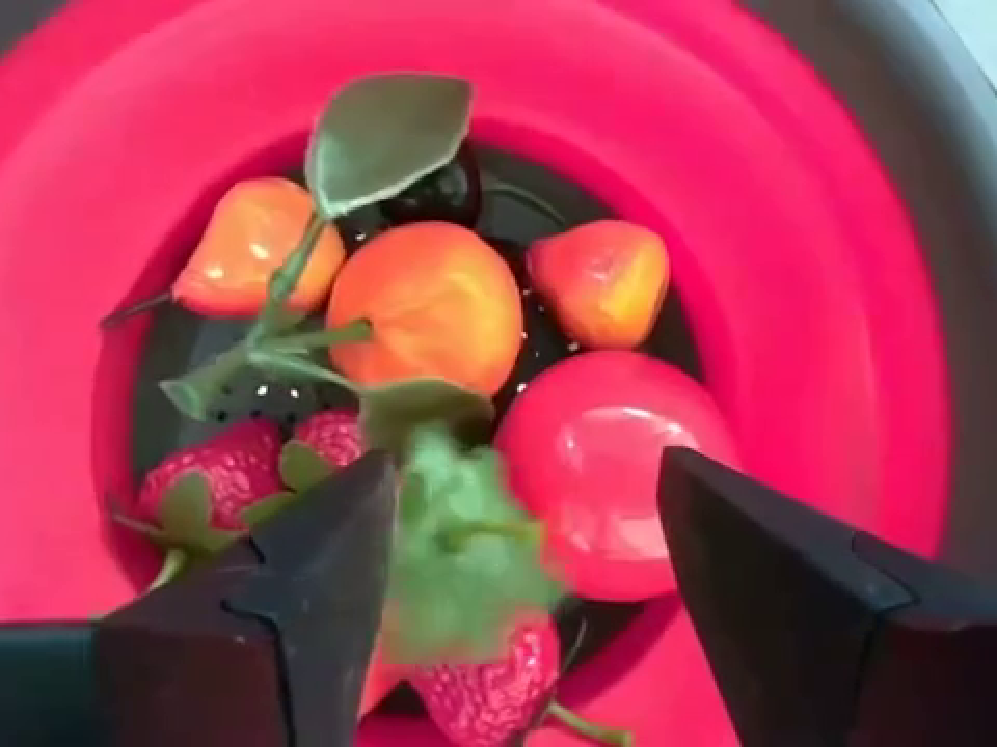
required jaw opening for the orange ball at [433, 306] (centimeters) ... 3.9
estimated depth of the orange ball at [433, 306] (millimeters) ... 132
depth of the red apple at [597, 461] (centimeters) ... 13.6
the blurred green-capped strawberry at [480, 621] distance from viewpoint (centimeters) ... 13.0
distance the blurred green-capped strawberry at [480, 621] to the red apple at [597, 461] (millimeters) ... 38
